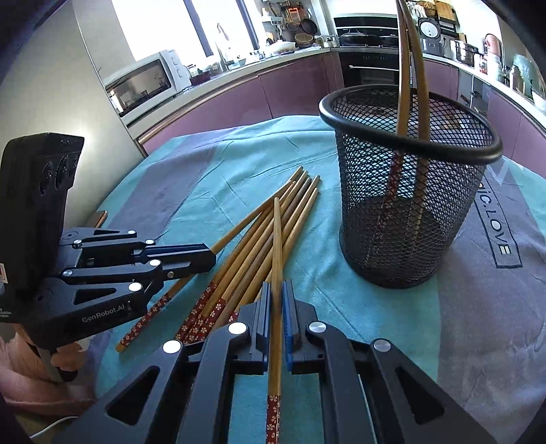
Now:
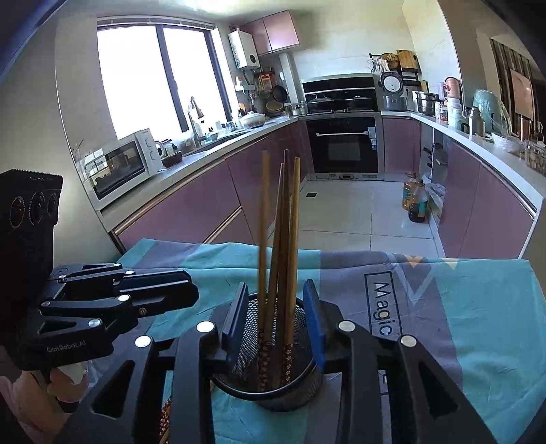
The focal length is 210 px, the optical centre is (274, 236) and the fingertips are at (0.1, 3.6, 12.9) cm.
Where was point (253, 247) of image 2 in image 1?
[315, 116]
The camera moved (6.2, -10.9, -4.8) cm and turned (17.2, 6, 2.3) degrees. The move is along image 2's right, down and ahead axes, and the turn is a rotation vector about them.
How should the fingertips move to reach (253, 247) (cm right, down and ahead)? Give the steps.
In image 1: (315, 116)
Lens distortion: too large to triangulate
Depth: about 36.0 cm
Right of the camera: about -3.8 cm
Down from the camera: about 1.9 cm
From the fingertips = (right, down, depth) - fingertips = (-3.8, 1.9, 36.0) - (0.1, 3.6, 12.9) = (-3.9, -1.7, 23.1) cm
Between the fingers? no
